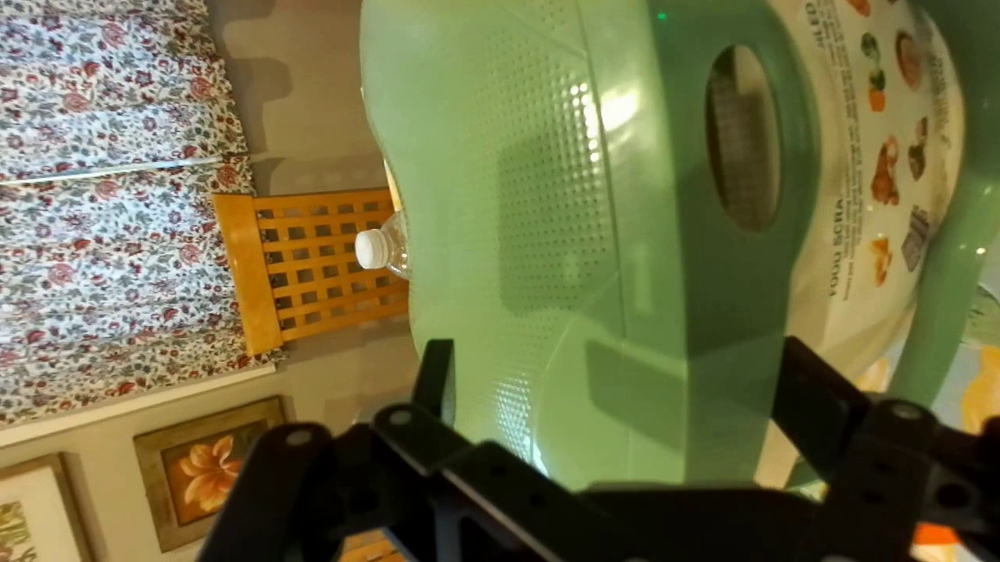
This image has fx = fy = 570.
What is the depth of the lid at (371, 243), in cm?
40.9
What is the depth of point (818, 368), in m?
0.14
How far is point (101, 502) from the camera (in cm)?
141.7
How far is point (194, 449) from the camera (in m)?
1.53
